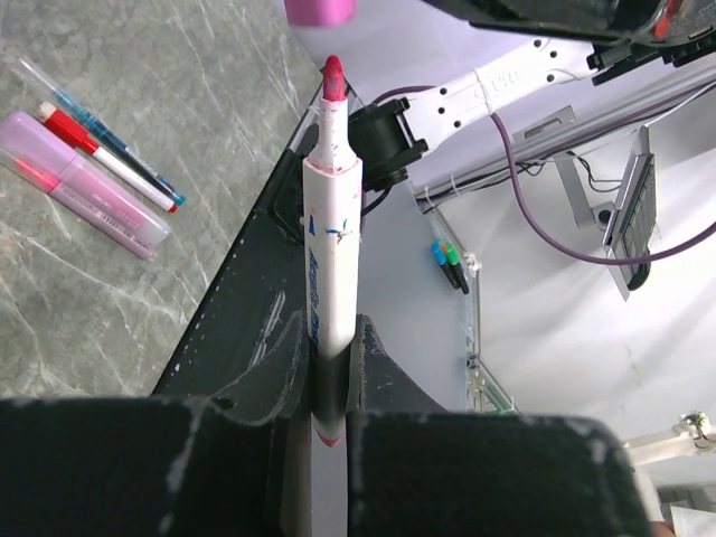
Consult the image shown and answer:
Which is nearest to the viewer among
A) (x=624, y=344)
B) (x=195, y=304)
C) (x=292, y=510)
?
(x=292, y=510)

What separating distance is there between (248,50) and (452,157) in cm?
41.9

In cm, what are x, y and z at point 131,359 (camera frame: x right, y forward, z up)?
(-15.5, 30.0, -6.1)

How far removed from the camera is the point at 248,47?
1.771 ft

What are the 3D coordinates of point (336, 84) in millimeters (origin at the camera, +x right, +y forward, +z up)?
(-4, 79, 34)

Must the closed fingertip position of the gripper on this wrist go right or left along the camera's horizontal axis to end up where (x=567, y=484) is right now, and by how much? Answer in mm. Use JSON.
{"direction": "right", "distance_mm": 20}

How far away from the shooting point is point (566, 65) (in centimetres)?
42.4

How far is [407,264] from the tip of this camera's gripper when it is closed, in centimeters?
58.0

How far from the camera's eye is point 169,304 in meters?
0.338

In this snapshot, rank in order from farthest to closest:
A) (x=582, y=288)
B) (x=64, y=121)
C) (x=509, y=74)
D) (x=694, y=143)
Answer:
(x=582, y=288), (x=694, y=143), (x=509, y=74), (x=64, y=121)

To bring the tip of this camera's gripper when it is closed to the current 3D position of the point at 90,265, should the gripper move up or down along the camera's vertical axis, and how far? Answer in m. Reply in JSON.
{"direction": "up", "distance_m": 0.022}

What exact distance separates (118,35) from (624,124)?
0.696m

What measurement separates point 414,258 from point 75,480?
731 mm

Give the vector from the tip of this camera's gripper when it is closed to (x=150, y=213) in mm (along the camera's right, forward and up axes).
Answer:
(-148, 175, 61)

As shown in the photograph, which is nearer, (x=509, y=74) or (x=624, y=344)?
(x=509, y=74)

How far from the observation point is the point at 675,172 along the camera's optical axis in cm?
86.4

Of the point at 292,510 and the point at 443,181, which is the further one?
the point at 443,181

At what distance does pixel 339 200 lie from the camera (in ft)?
0.292

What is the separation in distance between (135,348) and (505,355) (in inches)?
48.24

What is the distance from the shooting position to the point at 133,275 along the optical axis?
321mm

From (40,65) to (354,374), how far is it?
35.9 cm

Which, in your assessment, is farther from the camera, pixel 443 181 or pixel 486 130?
pixel 443 181

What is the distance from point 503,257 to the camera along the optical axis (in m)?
1.076

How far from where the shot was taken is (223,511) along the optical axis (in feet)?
0.125

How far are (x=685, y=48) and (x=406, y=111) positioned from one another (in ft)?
0.878

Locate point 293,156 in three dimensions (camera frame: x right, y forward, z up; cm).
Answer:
(-7.8, 54.3, 14.3)

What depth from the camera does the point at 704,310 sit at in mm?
1107
